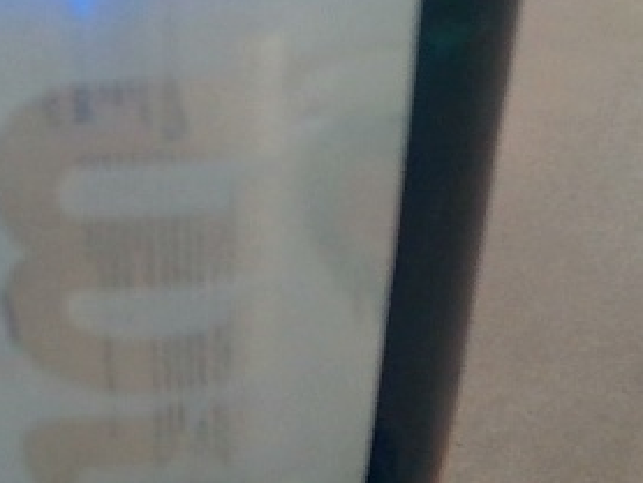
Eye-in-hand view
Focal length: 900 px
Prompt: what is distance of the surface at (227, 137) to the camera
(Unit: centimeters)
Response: 6.8 centimeters.

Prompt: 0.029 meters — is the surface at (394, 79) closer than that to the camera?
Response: No.

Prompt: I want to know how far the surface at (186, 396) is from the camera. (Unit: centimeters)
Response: 7.8 centimeters.

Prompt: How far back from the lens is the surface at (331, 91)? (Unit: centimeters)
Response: 6.9 centimeters.

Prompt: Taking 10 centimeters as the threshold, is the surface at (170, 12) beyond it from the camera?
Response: No.

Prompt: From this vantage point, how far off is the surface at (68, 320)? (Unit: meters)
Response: 0.073 meters.

